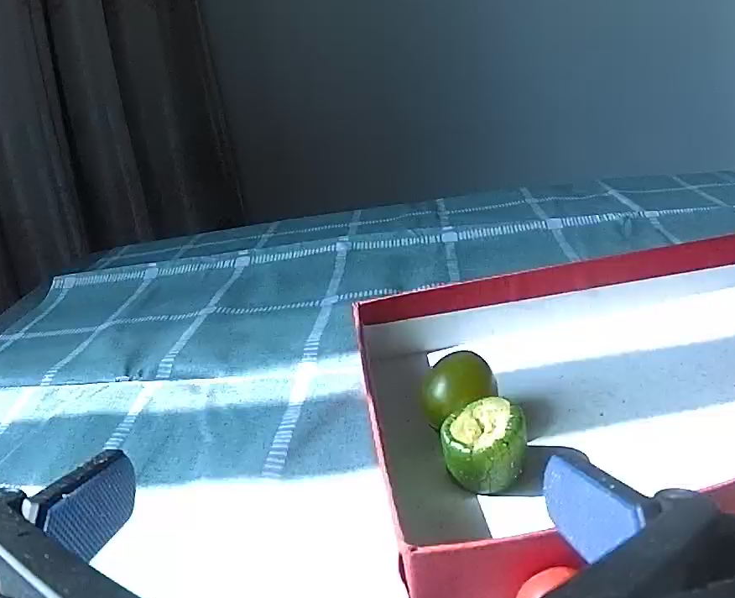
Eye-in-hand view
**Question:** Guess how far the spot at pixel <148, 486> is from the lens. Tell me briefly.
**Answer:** I'd say 25.7 cm.

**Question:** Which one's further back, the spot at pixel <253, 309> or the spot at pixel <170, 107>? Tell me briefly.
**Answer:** Probably the spot at pixel <170, 107>.

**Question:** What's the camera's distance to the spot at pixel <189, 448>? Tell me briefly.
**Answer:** Looks like 28.4 cm.

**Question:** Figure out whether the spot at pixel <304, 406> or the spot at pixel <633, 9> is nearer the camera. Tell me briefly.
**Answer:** Going with the spot at pixel <304, 406>.

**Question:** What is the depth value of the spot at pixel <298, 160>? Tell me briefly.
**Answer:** Depth: 131.9 cm.

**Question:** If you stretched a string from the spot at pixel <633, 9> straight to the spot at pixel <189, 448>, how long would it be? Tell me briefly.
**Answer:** Approximately 109.5 cm.

